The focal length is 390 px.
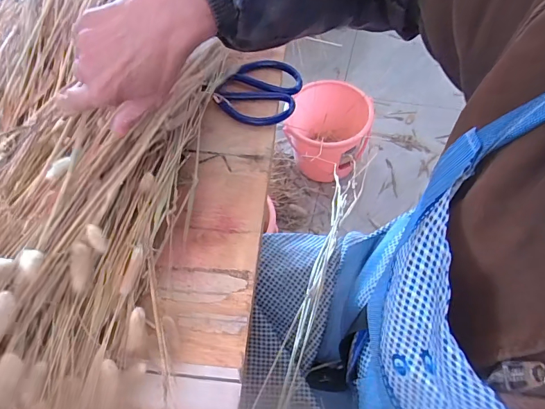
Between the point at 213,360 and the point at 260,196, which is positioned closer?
the point at 213,360

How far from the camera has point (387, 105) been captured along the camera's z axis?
1.27m

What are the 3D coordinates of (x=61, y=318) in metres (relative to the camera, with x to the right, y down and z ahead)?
(-0.179, 0.096, 0.331)

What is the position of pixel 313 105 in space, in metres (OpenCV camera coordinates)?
(0.115, -0.279, 1.107)

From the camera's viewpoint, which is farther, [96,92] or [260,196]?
[260,196]

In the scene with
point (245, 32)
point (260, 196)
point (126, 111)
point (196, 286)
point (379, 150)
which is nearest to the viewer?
point (245, 32)

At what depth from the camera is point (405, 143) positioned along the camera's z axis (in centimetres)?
117.8

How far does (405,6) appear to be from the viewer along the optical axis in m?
0.30

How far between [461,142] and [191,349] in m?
0.29

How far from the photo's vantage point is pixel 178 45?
29.6cm

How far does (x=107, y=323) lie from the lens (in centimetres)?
34.9

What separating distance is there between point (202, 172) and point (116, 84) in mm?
184

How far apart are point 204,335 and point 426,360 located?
20.8 cm

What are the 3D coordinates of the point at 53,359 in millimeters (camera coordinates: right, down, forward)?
(-179, 127, 320)

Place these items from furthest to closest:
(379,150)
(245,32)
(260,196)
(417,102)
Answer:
(417,102), (379,150), (260,196), (245,32)

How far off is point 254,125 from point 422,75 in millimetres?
944

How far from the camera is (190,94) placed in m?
0.43

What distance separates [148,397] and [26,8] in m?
0.45

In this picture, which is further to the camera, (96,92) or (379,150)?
(379,150)

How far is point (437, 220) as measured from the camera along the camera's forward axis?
220 millimetres

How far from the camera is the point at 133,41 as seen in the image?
0.29 m

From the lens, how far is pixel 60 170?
13.57 inches

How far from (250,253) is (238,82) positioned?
252mm
